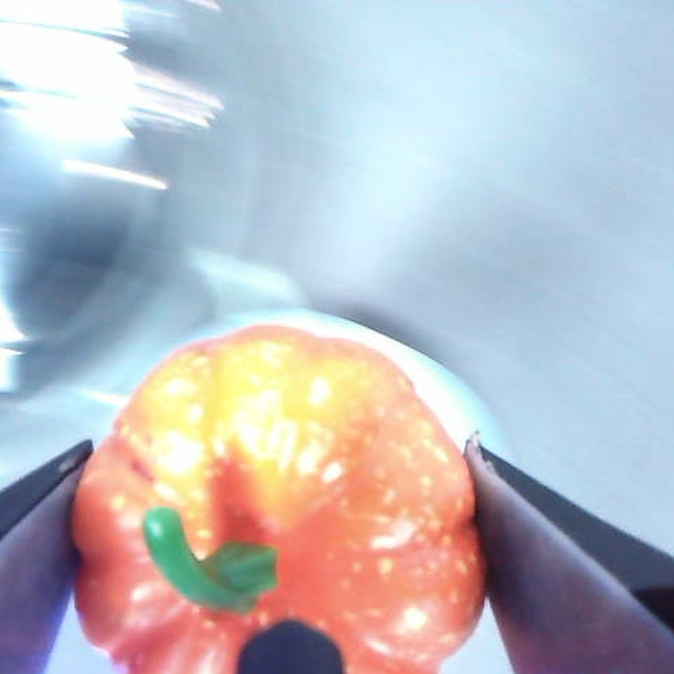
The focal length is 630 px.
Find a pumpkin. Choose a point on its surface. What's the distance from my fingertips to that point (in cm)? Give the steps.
Where the fingertips would meet: pixel (279, 458), depth ≈ 13.4 cm
Pumpkin: pixel (276, 508), depth ≈ 9.8 cm
Forward = object depth - fingertip depth = 9.8 - 13.4 = -3.6 cm
Right of the fingertips ≈ 0.0 cm
Down from the fingertips ≈ 0.1 cm
Total distance = √(forward² + right² + down²) = √((-3.6)² + 0.0² + 0.1²) = 3.6 cm
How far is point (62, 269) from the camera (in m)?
0.341
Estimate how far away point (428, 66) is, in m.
0.384
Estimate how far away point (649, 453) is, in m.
0.385
